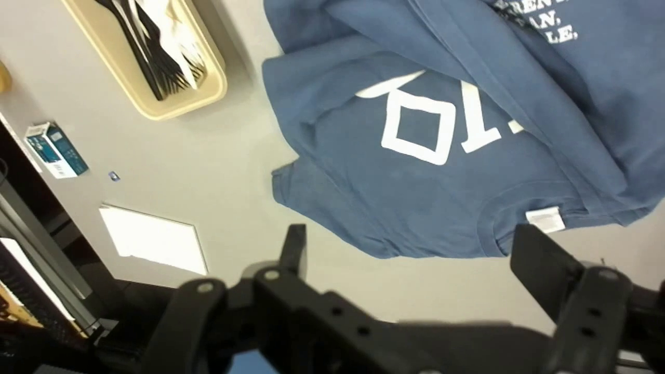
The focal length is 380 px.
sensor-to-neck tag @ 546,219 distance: 17 inches.
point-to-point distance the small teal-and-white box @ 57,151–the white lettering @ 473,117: 26 inches.
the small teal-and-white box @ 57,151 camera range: 25 inches.
